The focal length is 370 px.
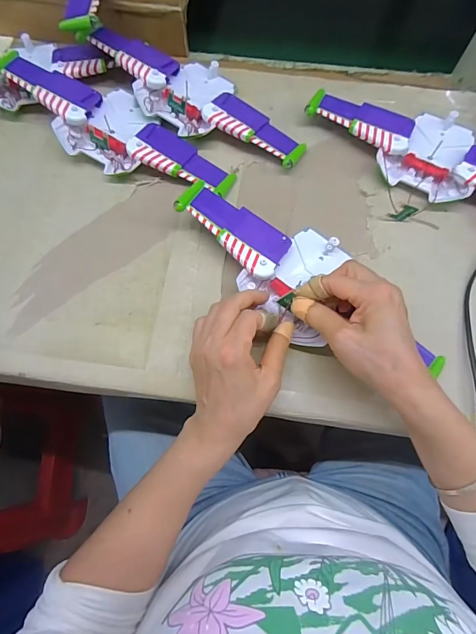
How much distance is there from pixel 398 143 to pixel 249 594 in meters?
0.429

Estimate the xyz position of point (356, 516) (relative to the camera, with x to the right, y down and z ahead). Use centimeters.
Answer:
(11.4, 19.3, 36.4)

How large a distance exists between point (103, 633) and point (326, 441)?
1.920ft

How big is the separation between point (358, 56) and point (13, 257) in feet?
2.770

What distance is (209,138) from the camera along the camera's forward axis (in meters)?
0.436

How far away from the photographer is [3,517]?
2.372 ft

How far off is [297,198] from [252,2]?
60.1 centimetres

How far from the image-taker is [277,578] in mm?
213

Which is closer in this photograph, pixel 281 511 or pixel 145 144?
pixel 281 511

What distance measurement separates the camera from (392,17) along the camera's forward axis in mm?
763

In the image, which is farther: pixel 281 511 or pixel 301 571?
pixel 281 511

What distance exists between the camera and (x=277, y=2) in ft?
2.473

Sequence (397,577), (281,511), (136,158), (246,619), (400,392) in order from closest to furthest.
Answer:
(246,619)
(397,577)
(400,392)
(281,511)
(136,158)

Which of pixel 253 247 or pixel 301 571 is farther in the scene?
pixel 253 247

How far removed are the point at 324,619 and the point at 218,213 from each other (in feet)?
1.045

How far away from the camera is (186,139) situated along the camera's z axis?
0.427 metres

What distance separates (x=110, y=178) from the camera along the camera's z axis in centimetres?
41.9

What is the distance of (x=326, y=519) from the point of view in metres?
0.342

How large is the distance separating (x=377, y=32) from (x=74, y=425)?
1109mm

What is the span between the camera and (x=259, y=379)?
312 millimetres

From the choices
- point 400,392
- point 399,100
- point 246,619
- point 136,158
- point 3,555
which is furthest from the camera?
point 3,555

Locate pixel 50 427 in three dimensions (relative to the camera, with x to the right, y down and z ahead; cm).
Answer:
(-41.2, 24.2, 81.0)

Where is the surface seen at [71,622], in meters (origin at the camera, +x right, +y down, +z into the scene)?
(-0.123, 0.226, 0.276)
